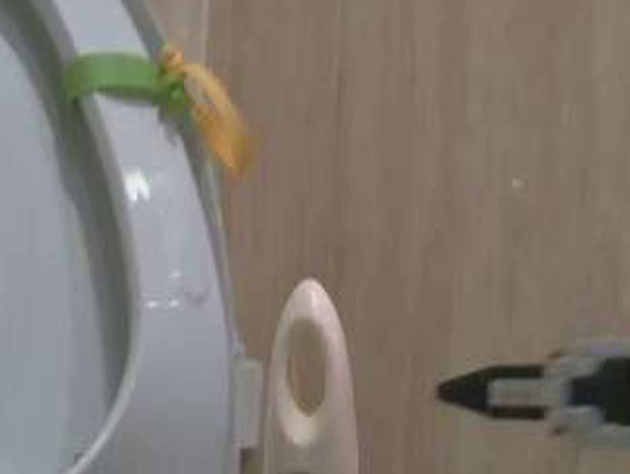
1. What distance is point (290,142) from the camera at?
895 millimetres
2. Estimate depth: point (137,328).
431 millimetres
3. How far does point (134,173) lie from the point of view of this shot?
469 millimetres
4. ok so point (533,200) and point (282,47), which one is further away from the camera in this shot
Point (282,47)
